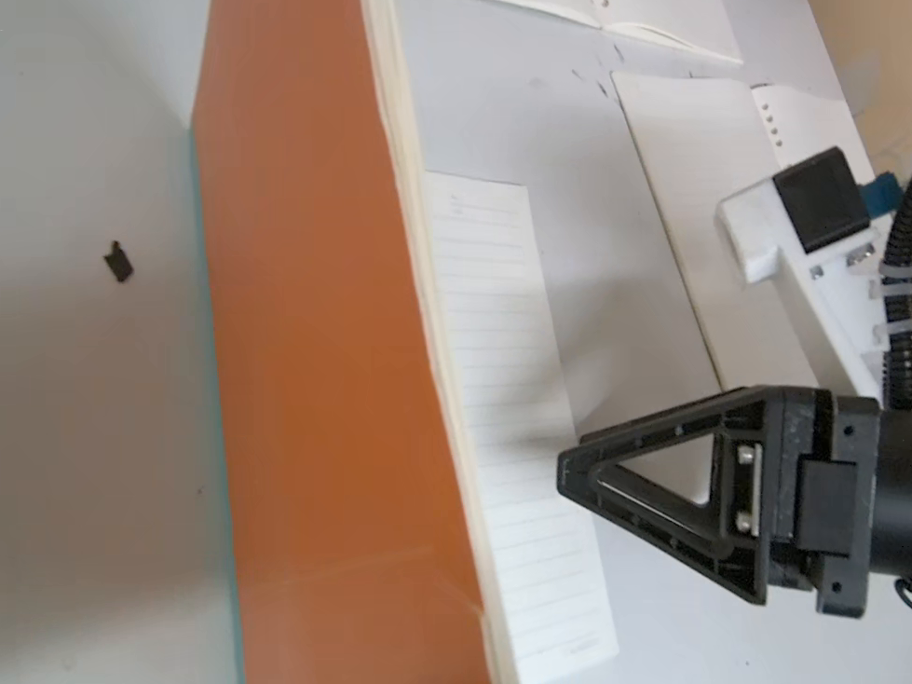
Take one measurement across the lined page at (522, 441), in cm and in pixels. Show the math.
Real span ≈ 21.1 cm
Endpoints: (469, 180), (569, 672)
Span in pixels = √((569 - 469)² + (672 - 180)²) = 502 px
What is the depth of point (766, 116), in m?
0.46
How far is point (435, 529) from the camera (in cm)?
8.6
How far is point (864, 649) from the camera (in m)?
0.37
